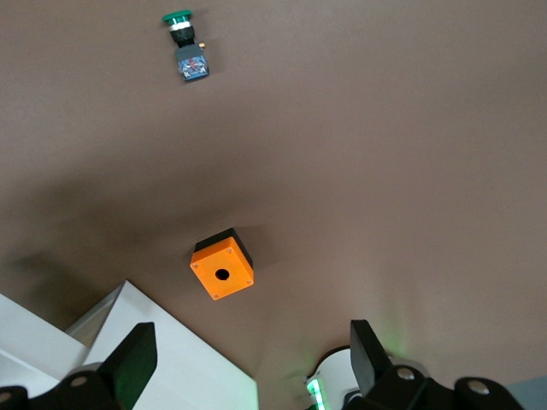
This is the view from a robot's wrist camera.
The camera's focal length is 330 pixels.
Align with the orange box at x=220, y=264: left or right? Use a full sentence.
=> The orange box lies to the gripper's left.
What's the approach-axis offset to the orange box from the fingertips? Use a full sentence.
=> Measured along the approach axis, the fingertips are short of the orange box by 0.336 m.
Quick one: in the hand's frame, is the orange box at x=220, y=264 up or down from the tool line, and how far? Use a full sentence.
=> For the arm to point straight at the orange box at x=220, y=264, its up/down shift in the gripper's frame is 0.068 m down.
